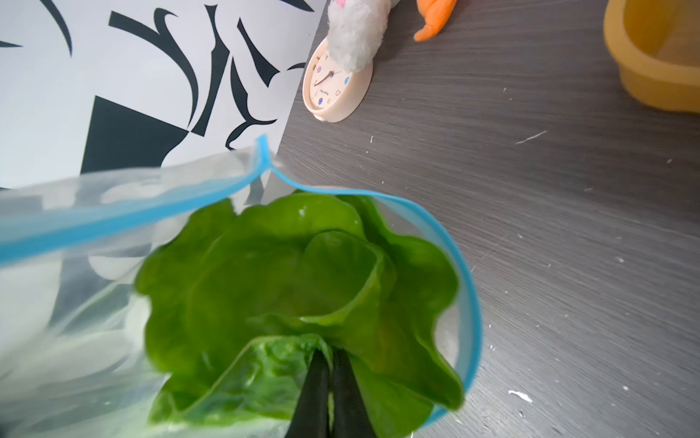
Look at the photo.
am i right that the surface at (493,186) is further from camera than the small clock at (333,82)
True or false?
False

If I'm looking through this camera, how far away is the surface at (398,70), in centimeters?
33.1

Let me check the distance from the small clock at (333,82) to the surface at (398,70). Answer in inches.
4.0

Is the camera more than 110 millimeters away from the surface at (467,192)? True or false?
True

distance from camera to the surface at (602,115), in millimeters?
194

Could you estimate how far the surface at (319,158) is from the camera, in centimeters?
42.9

